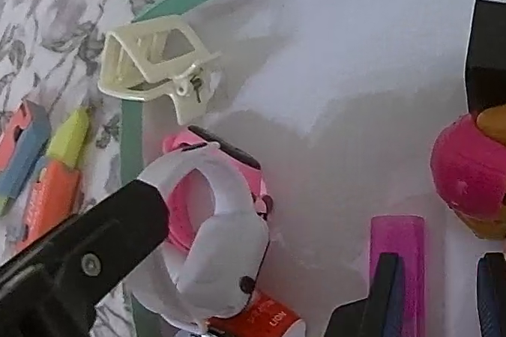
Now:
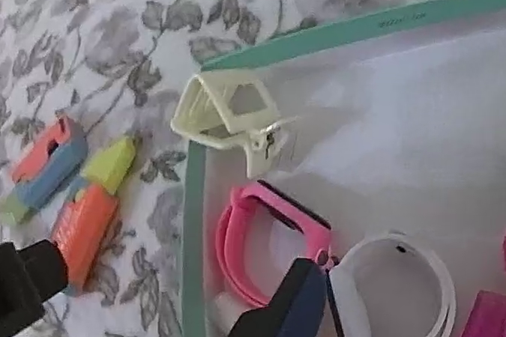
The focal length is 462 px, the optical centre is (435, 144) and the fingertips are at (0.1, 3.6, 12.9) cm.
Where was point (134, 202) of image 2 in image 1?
[92, 171]
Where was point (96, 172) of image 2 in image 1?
[55, 149]
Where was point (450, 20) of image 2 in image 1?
out of view
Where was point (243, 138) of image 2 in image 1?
[169, 86]
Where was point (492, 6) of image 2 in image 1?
out of view
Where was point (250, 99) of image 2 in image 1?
[178, 45]
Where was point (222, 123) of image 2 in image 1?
[141, 74]
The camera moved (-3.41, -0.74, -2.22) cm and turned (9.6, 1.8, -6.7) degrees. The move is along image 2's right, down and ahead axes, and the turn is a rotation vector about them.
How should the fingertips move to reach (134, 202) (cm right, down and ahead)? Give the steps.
In image 1: (92, 171)
Lens distortion: too large to triangulate
Depth: about 23.1 cm
Right of the camera: about -17.9 cm
Down from the camera: about 3.4 cm
Offset = (right, down, depth) - fingertips = (-17.9, 3.4, 23.1) - (0.1, 3.6, 12.9) = (-18.0, -0.2, 10.2) cm
Would closing now pinch that exact spot? no
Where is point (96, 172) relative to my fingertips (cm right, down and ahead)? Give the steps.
In image 1: (55, 149)
Lens distortion: too large to triangulate
Depth: about 22.5 cm
Right of the camera: about -20.6 cm
Down from the camera: about 1.7 cm
Offset = (right, down, depth) - fingertips = (-20.6, 1.7, 22.5) - (0.1, 3.6, 12.9) = (-20.7, -1.9, 9.6) cm
Would closing now pinch that exact spot? no
